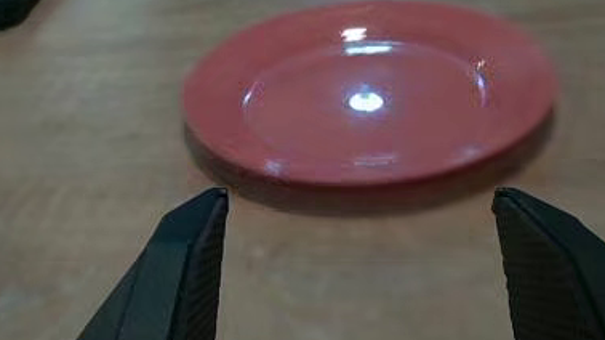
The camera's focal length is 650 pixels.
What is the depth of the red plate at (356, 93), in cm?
35.9
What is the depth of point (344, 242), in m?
0.27
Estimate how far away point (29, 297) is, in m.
0.26
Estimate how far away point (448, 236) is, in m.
0.26
